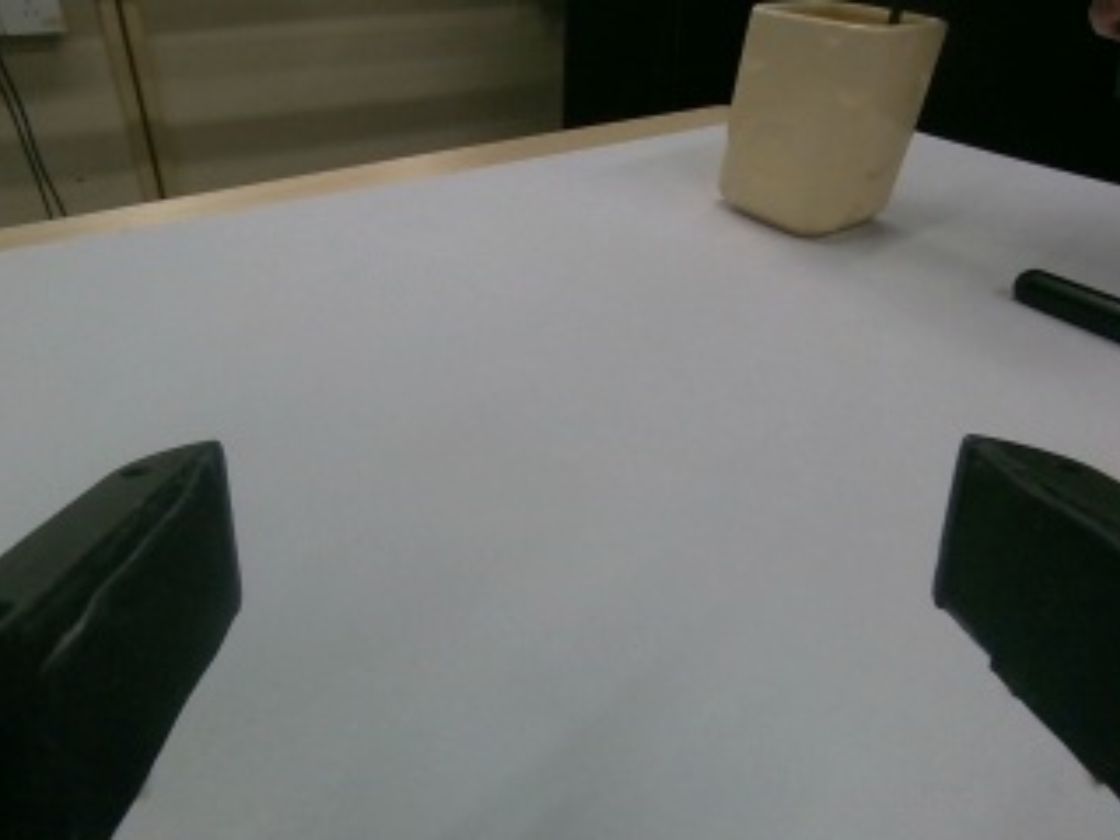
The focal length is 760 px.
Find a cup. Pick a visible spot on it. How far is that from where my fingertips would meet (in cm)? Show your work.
Where the fingertips would meet: at (576, 471), depth: about 11.4 cm
Cup: at (838, 64), depth: about 37.4 cm
Ahead = object depth - fingertip depth = 37.4 - 11.4 = 26.0 cm
Right of the fingertips: about 15.2 cm
Down from the fingertips: about -18.4 cm
Distance = sqrt(ahead^2 + right^2 + down^2) = sqrt(26.0^2 + 15.2^2 + (-18.4)^2) = 35.3 cm
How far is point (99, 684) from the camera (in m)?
0.065
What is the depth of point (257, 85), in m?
1.444
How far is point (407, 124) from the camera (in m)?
1.653
